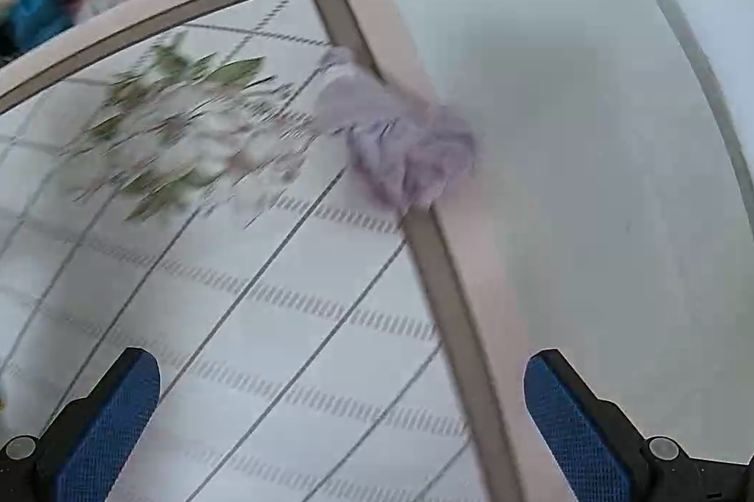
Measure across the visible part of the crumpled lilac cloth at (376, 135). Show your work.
True size ≈ 9.0 cm
Endpoints: (314, 100), (456, 181)
Size in pixels = sqrt((456 - 314)^2 + (181 - 100)^2) = 163 px
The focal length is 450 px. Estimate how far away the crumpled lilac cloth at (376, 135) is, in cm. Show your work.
Depth = focal length * true size / size in pixels = 450 * 9.0 / 163 = 24.8 cm
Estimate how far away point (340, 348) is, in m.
0.26
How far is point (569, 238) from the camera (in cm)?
26.4
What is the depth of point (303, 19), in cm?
28.6
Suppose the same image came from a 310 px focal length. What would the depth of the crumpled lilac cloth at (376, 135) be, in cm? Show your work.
Depth = focal length * true size / size in pixels = 310 * 9.0 / 163 = 17.1 cm
